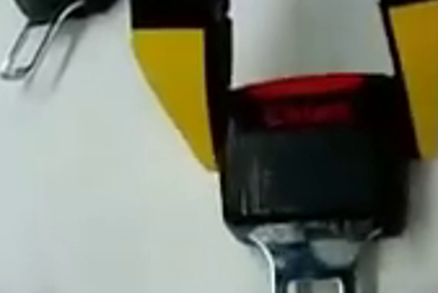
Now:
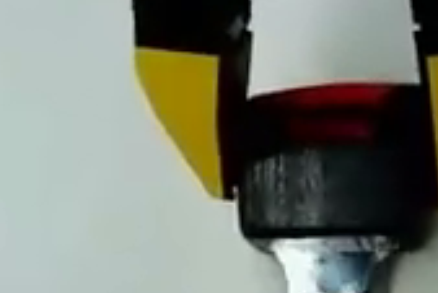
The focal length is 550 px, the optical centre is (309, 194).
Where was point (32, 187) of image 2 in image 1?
out of view
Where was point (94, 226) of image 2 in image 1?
out of view
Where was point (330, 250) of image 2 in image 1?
moved
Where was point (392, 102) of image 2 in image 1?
moved
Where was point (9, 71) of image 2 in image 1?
out of view
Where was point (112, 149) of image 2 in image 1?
out of view
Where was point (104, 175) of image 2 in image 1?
out of view
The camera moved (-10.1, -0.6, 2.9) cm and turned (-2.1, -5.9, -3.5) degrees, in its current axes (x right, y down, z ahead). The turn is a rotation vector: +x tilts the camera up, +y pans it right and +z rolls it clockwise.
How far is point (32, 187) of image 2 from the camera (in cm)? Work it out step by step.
In image 1: out of view, so can't triangulate
Depth ≈ 19.2 cm
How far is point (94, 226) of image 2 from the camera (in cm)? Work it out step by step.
In image 1: out of view, so can't triangulate
Depth ≈ 17.7 cm
